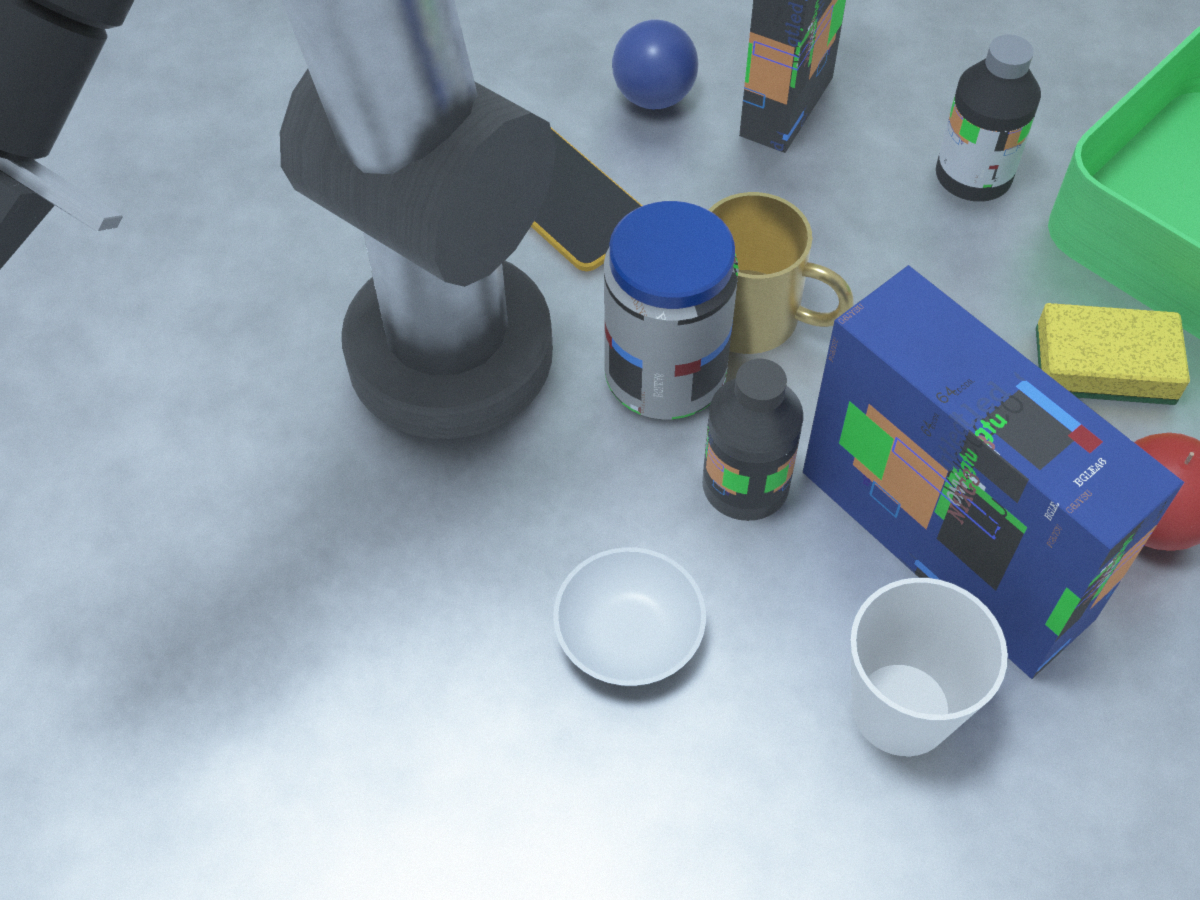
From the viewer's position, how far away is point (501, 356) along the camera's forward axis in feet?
3.19

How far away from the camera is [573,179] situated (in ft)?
3.58

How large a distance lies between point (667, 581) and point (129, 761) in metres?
0.34

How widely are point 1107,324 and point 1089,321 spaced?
12mm

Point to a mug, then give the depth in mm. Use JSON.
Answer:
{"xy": [770, 250], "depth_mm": 1024}

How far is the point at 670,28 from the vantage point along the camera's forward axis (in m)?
1.10

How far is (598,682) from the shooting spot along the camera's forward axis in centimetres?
88.3

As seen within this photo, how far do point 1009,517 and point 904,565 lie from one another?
135 mm

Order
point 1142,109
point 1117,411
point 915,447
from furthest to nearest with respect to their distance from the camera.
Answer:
point 1142,109, point 1117,411, point 915,447

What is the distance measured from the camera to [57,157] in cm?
111.8

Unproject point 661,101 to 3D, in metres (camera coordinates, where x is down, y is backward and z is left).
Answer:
(-0.266, -1.109, -0.047)

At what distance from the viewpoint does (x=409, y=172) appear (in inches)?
31.08

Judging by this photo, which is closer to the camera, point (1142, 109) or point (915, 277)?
point (915, 277)

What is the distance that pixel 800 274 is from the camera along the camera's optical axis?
3.159 feet

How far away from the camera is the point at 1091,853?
2.705 feet

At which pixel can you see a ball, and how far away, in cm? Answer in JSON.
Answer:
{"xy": [655, 64], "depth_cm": 108.8}

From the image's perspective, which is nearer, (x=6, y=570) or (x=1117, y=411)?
(x=6, y=570)

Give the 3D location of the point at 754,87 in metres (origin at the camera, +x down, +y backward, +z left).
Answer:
(-0.269, -1.077, -0.114)

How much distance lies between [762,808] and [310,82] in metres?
0.49
